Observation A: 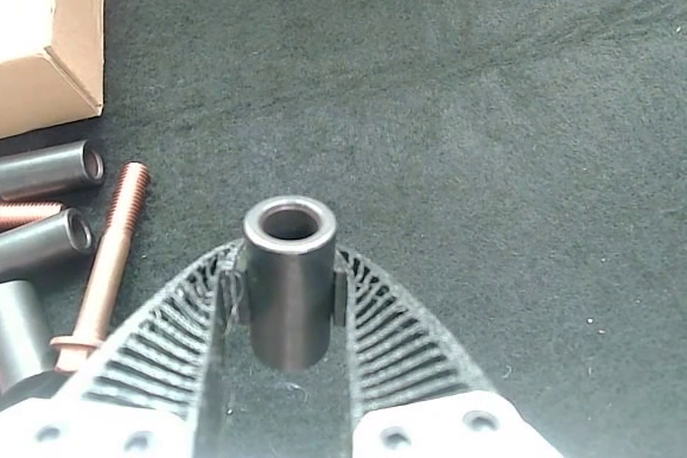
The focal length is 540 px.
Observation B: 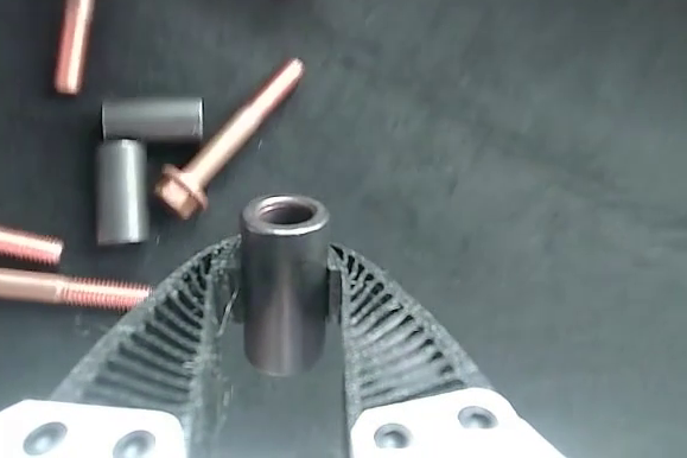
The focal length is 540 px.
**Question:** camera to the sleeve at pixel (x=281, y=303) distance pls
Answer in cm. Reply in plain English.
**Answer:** Roughly 11.5 centimeters from the viewpoint.

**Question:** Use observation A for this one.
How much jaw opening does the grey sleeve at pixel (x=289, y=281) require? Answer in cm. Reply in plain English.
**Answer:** Just about 1.9 centimeters.

